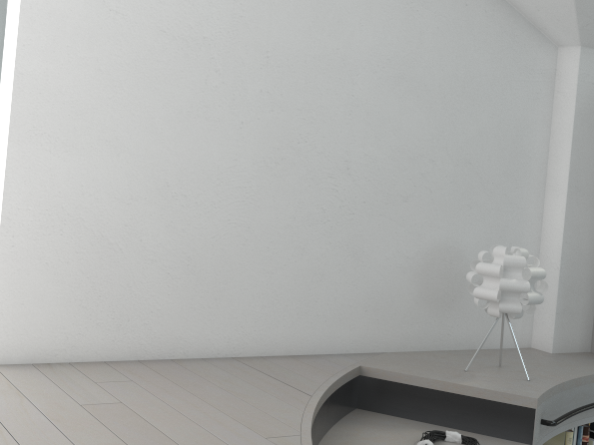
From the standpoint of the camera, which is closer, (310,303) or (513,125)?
(310,303)

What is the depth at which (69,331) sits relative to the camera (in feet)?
10.3

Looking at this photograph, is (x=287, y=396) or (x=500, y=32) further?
(x=500, y=32)

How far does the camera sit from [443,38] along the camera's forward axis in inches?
155

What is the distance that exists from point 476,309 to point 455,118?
91 cm

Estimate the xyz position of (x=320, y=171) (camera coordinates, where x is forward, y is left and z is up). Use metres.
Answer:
(3.65, -0.10, 0.21)

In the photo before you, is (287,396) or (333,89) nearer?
(287,396)

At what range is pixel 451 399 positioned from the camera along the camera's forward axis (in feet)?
11.3

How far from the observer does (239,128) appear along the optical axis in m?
3.43

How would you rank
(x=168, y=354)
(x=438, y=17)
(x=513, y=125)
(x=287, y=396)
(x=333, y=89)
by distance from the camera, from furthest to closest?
(x=513, y=125), (x=438, y=17), (x=333, y=89), (x=168, y=354), (x=287, y=396)

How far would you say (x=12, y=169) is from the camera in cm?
298

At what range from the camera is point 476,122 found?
161 inches

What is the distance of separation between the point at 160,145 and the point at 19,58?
594mm

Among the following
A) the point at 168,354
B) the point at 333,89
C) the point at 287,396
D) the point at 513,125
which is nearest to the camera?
the point at 287,396

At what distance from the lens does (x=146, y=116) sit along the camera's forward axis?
3.22 metres

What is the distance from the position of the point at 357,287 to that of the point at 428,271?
394mm

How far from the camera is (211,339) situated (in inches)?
136

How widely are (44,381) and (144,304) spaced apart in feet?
1.75

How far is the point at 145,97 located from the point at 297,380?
3.83ft

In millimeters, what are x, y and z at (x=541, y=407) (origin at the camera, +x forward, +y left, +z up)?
(3409, -924, -698)

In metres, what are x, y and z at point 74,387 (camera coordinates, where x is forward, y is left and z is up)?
(2.82, 0.71, -0.52)

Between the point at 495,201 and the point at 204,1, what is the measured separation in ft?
5.67

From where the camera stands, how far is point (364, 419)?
345 centimetres
